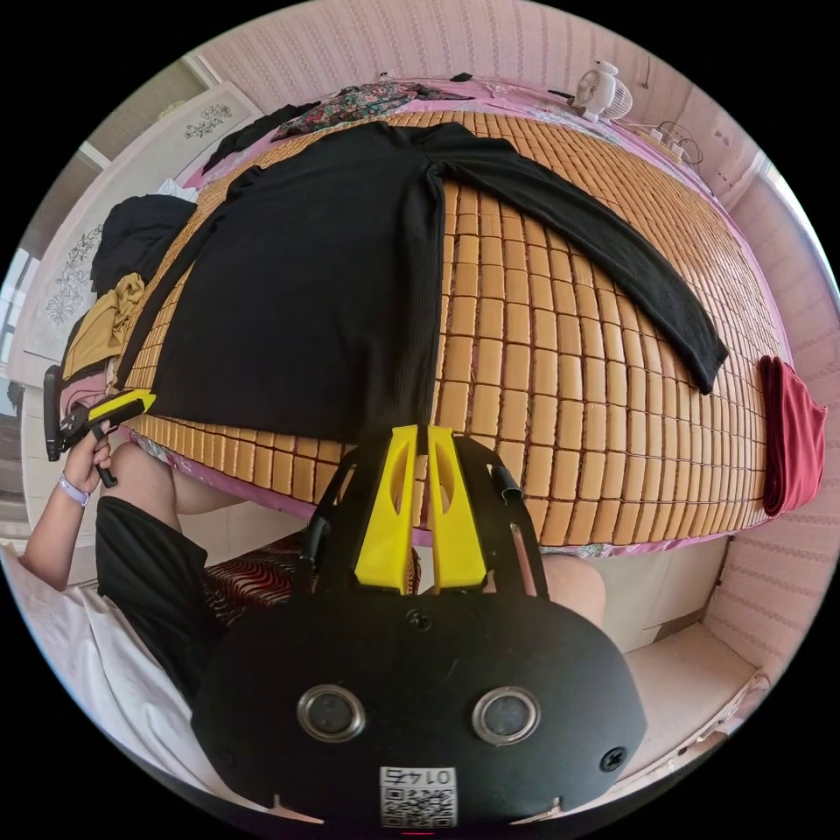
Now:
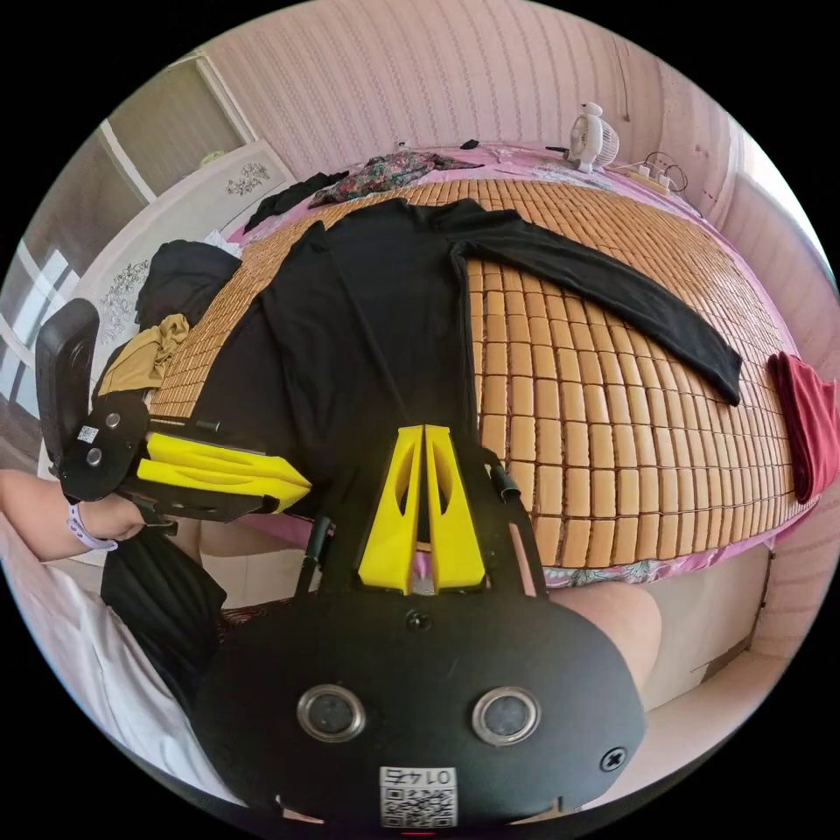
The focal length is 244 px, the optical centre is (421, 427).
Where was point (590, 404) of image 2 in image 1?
[563, 377]
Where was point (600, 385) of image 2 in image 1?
[578, 356]
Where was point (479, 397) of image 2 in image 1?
[440, 360]
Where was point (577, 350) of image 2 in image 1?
[557, 313]
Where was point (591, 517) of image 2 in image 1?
[549, 497]
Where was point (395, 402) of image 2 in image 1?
[349, 364]
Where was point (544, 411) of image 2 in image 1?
[512, 381]
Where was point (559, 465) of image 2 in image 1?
[522, 441]
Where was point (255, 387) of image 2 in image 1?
[208, 348]
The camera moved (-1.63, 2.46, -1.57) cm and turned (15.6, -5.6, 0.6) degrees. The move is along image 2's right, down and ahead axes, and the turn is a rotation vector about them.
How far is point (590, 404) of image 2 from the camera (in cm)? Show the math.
Same point in image 1: (563, 377)
Lens distortion: too large to triangulate
Depth by eye ≈ 17.7 cm
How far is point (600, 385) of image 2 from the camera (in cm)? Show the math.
Same point in image 1: (578, 356)
Lens distortion: too large to triangulate
Depth by eye ≈ 18.2 cm
